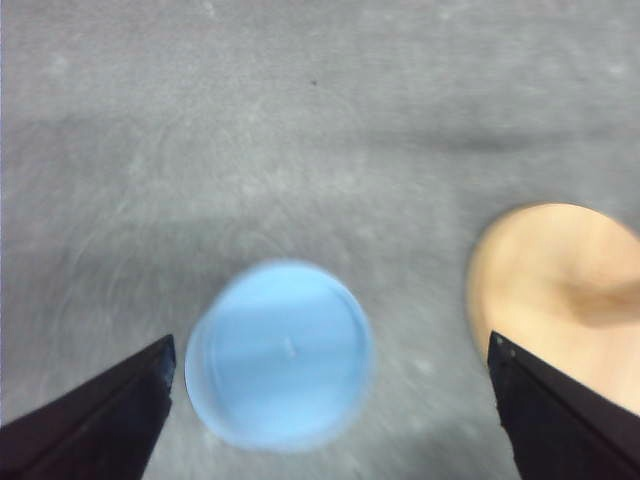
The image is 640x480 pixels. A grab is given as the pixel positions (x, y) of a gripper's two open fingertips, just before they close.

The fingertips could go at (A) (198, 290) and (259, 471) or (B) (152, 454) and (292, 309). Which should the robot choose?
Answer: A

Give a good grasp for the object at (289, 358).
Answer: [[230, 266], [331, 449]]

